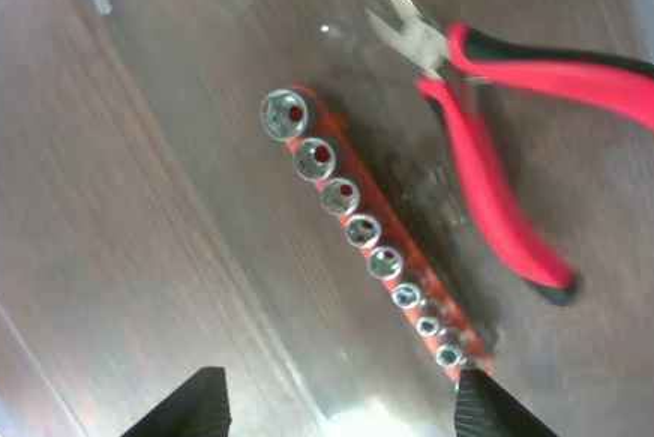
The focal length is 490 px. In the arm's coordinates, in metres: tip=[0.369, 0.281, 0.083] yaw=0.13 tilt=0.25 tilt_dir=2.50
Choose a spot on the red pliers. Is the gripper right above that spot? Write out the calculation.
Red pliers: pixel (621, 84)
Spot straight below the gripper: (375, 265)
Offset right in the picture ≈ 0.072 m
Offset up in the picture ≈ 0.059 m
Picture right, in the arm's axes = (cos(yaw), sin(yaw)) = (cos(0.13), sin(0.13)) = (0.992, 0.130)
Picture up, in the arm's axes = (-sin(yaw), cos(yaw)) = (-0.130, 0.992)
Move = offset right * picture right + offset up * picture up = 0.072 * (0.992, 0.130) + 0.059 * (-0.130, 0.992) = (0.064, 0.068) m
Target = tip + move = (0.369, 0.281) + (0.064, 0.068) = (0.433, 0.349) m
Distance to move = sqrt(0.064^2 + 0.068^2) = 0.093 m
Lined up (within 0.02 m)? 0.093 >= 0.02, so no
